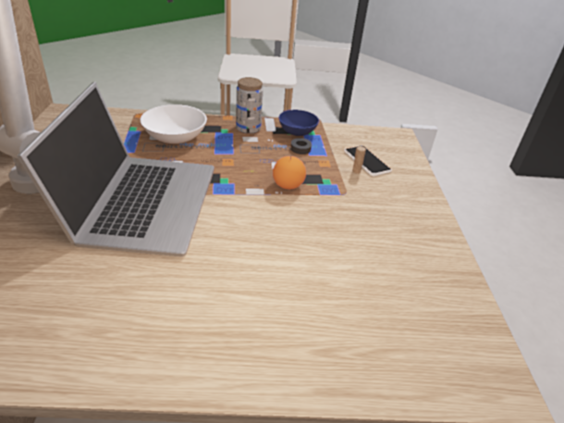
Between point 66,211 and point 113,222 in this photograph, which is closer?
point 66,211

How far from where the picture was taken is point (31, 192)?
100.9 cm

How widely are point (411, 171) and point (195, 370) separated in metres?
0.794

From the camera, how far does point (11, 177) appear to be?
100.0cm

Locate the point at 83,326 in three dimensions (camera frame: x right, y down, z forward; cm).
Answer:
(-33.0, 19.1, 74.8)

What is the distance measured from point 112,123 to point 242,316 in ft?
1.940

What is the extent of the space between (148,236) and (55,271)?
0.589ft

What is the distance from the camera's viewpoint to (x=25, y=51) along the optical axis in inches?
47.58

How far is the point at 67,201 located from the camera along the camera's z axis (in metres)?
0.872

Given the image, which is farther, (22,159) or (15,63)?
(15,63)

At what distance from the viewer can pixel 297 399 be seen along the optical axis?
675mm

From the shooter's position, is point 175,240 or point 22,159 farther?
point 175,240

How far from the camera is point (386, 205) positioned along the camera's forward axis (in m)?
1.086

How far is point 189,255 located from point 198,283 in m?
0.081

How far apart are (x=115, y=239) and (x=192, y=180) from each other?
9.91 inches

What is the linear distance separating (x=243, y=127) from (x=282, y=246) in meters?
0.487

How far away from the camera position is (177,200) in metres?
1.015

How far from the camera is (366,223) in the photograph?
3.357ft

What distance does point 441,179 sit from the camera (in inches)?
105.77

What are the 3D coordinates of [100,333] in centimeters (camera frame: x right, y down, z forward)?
(-29.9, 20.0, 74.0)

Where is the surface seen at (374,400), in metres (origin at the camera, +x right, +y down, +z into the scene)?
(0.141, 0.287, 0.683)
